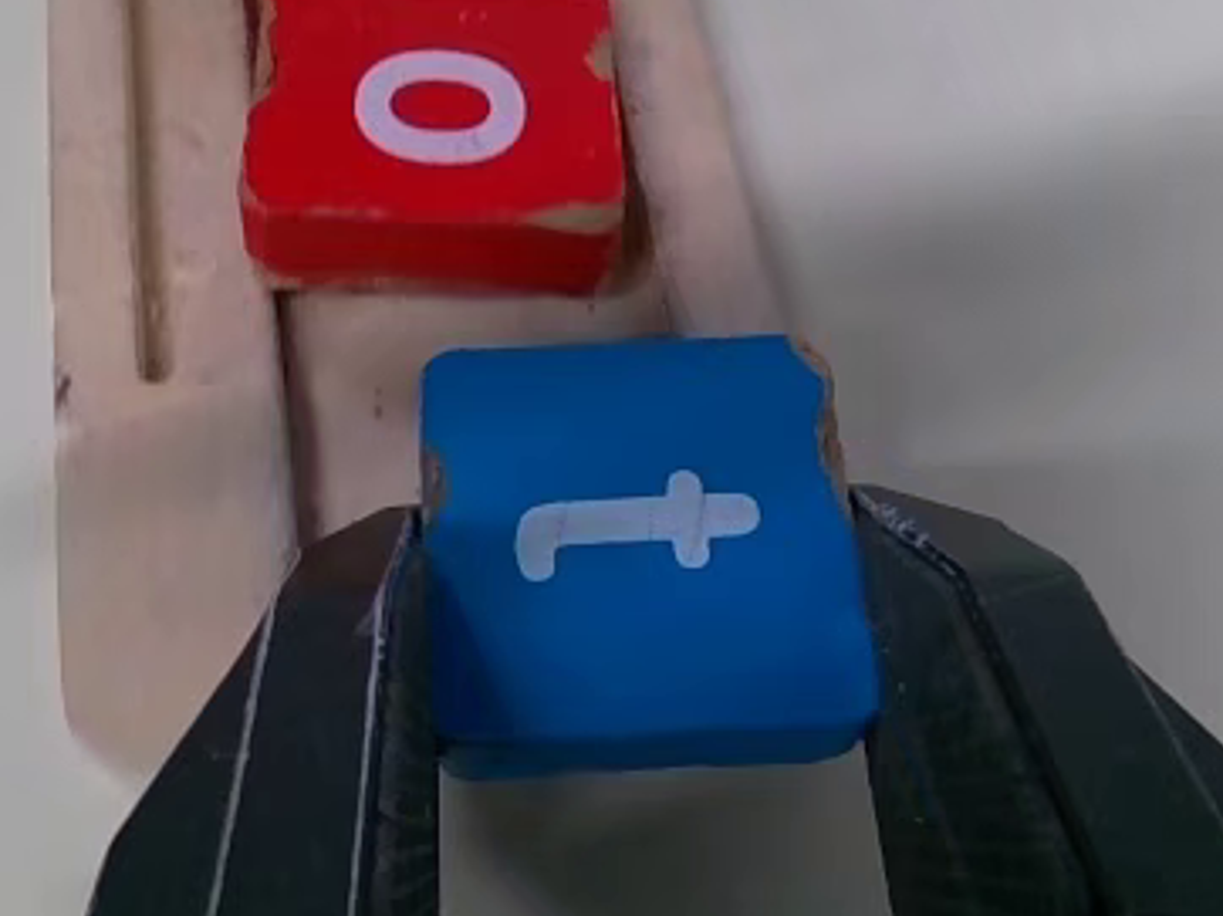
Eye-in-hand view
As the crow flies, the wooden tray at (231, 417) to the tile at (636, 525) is 4.0 cm.
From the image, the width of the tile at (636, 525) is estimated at 2.9 cm.
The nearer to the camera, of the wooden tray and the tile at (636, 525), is the tile.
